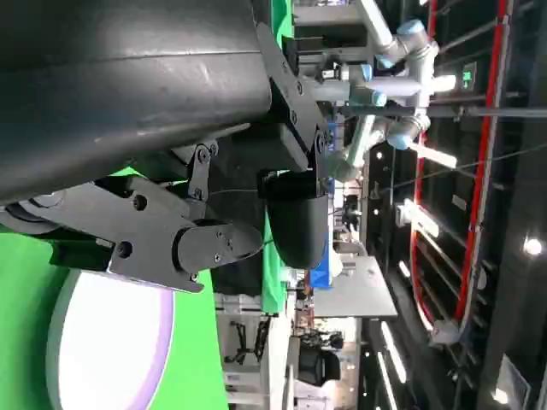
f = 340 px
Pixel [381, 237] vs pixel [238, 342]: is the first one nearer the camera? Return JSON.
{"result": false}

depth of pixel [380, 177]
[m] Return JSON.
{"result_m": 6.31}

Let me check the distance from pixel [437, 20] to pixel [117, 358]. [m] Return JSON.
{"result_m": 6.97}

Say the depth of pixel [443, 378]. [m] Return JSON.
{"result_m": 5.04}

For pixel [117, 358] and pixel [437, 20], whose distance to the camera is larger? Return JSON.
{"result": "pixel [437, 20]"}

Is pixel [403, 289] at less than 10 metres from the camera? Return JSON.
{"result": true}

